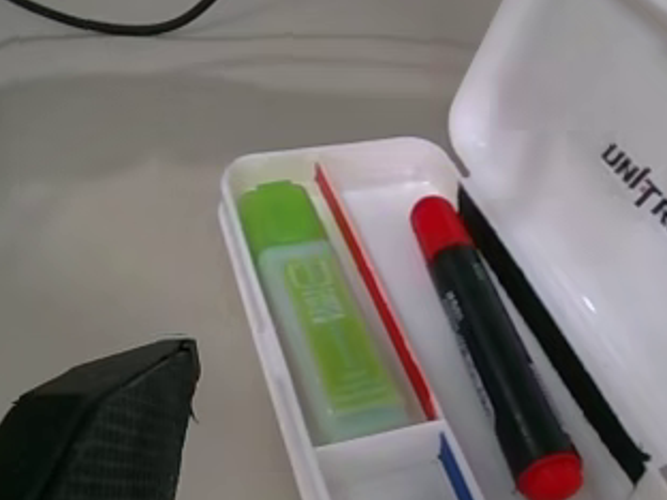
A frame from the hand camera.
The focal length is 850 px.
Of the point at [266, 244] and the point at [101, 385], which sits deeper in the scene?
the point at [266, 244]

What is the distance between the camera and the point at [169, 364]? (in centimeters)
about 9.4 centimetres

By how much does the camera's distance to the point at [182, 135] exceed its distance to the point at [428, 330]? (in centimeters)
about 9.4 centimetres

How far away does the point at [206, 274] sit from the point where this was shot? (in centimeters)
about 30.1 centimetres

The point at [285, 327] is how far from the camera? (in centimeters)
about 26.9 centimetres

